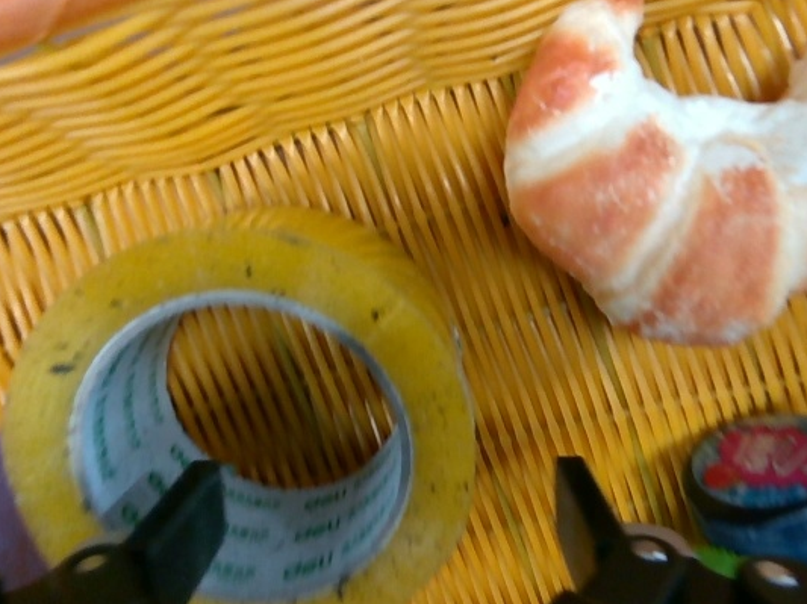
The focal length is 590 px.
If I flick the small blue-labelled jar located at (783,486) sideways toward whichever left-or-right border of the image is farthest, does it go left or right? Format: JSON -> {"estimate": "left"}
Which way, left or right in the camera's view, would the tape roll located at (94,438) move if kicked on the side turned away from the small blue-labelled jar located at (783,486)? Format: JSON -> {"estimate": "right"}
